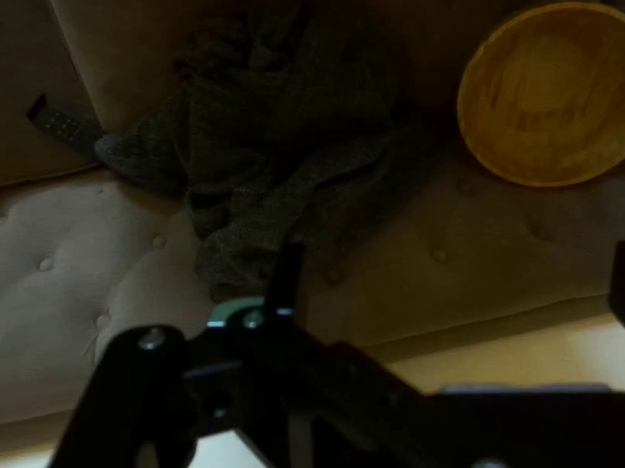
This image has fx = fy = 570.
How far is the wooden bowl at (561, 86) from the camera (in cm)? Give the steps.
True span ≈ 26.8 cm
Edge pixels: (560, 3), (560, 185)
Span in pixels = 185 - 3 = 182 px
Depth = focal length × true span / span in pixels = 570 × 26.8 / 182 = 83.9 cm
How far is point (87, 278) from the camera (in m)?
0.896
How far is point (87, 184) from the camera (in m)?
1.046
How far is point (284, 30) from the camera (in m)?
0.790
